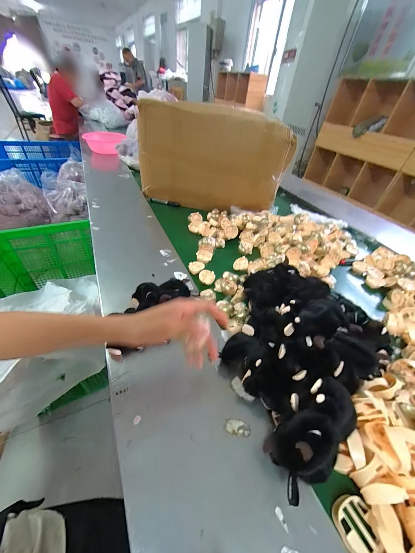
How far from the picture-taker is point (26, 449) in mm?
791

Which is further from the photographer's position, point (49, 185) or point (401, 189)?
point (401, 189)

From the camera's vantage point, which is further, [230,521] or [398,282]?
[398,282]

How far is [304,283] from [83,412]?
1.044 m

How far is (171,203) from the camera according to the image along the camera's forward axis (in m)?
1.011

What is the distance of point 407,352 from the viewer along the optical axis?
49.3 centimetres

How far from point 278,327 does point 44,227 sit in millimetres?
1161

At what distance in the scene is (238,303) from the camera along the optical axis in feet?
1.848

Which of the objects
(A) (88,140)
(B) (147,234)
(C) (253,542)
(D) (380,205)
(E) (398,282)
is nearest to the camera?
(C) (253,542)

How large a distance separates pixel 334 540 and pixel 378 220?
116.7 cm

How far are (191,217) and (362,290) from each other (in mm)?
673

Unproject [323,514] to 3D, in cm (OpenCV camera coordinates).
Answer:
(15.6, 32.2, 28.7)

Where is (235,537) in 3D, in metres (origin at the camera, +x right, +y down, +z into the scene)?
(0.035, 0.326, 0.265)

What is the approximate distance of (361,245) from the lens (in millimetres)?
906

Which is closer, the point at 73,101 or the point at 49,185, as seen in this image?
the point at 49,185

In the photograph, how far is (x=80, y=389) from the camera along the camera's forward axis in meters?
0.964

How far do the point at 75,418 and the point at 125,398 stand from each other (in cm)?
77.8

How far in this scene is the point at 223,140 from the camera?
0.814 meters

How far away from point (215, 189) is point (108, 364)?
80.3 centimetres

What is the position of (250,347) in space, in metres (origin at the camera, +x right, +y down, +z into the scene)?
(0.082, 0.136, 0.406)

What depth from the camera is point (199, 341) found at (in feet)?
1.027

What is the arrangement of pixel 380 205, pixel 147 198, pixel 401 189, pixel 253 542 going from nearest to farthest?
pixel 253 542 → pixel 147 198 → pixel 401 189 → pixel 380 205

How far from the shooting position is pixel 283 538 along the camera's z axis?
0.267m
